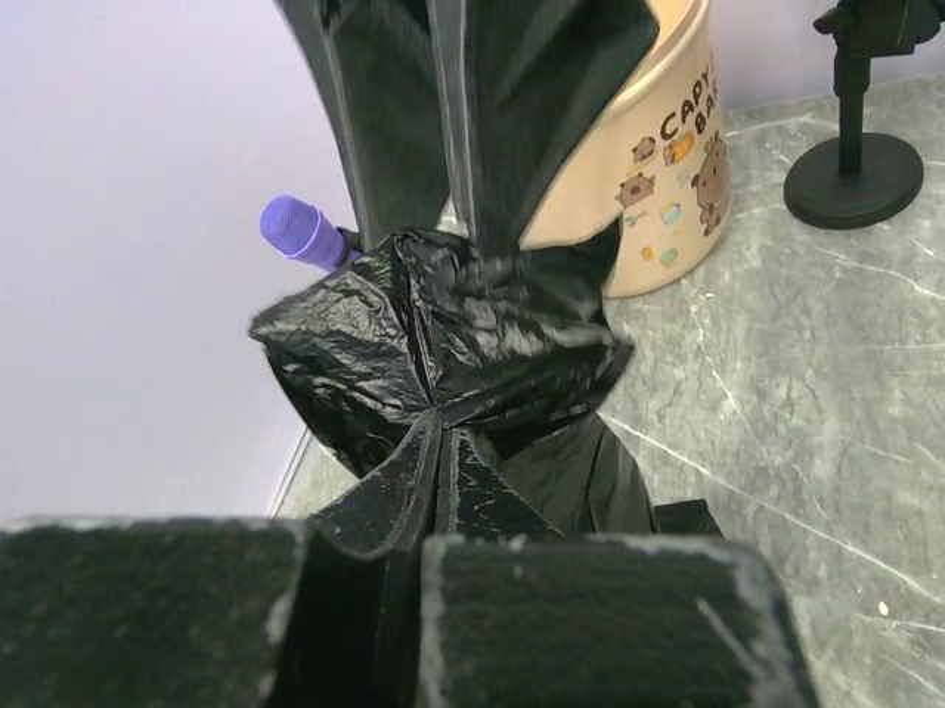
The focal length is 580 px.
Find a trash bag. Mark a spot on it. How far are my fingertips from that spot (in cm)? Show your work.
Where the fingertips would meet: pixel (447, 426), depth ≈ 14.9 cm
Trash bag: pixel (499, 342), depth ≈ 13.7 cm
Forward = object depth - fingertip depth = 13.7 - 14.9 = -1.2 cm
Right of the fingertips ≈ 1.3 cm
Down from the fingertips ≈ -2.1 cm
Straight-line distance = √(forward² + right² + down²) = √((-1.2)² + 1.3² + (-2.1)²) = 2.7 cm
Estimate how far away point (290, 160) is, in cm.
69.4
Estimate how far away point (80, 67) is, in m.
0.510
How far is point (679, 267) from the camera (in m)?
0.557
